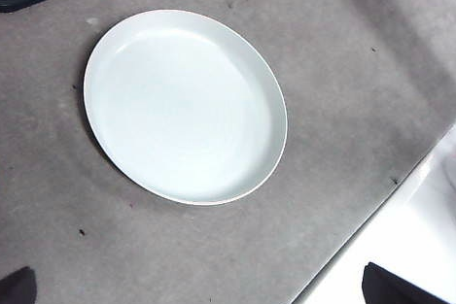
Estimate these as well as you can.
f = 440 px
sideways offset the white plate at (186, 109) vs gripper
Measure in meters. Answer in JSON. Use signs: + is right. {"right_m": -0.014}
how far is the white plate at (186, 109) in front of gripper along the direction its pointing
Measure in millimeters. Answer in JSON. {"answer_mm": 288}
